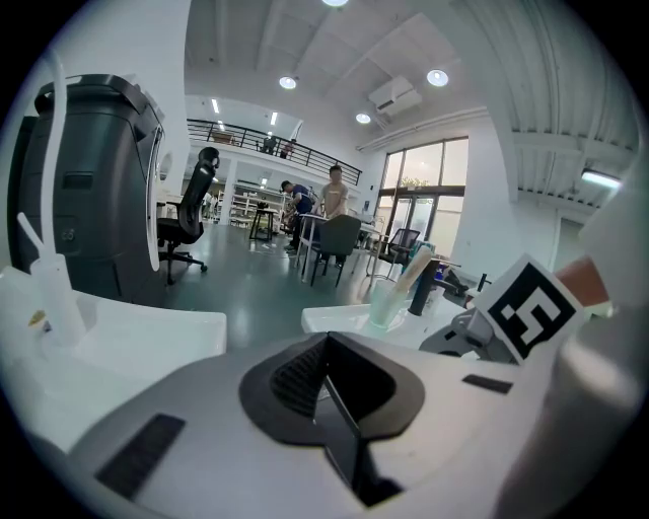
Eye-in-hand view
As far as I can tell, the surface at (462, 271) is 2.8 m from the camera.
The range offset of the faucet near (422, 290) beyond the cup near (386, 302) is 0.1 m.
distance from the surface at (457, 296) to the faucet near (422, 290) is roughly 3.1 m
Measured from the camera, the surface at (463, 210) is 2.8 m away.
Measured from the camera, the surface at (237, 237) is 2.9 m away.
